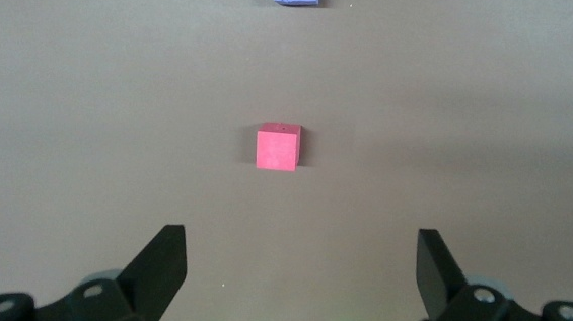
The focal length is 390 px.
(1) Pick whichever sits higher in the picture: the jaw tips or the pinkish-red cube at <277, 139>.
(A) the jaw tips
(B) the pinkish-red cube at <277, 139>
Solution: B
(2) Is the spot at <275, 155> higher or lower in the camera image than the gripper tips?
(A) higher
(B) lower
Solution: A
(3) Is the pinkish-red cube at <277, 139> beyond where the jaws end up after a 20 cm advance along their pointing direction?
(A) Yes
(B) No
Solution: A
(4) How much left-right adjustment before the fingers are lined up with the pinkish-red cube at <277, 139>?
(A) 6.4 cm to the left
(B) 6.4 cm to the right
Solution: A
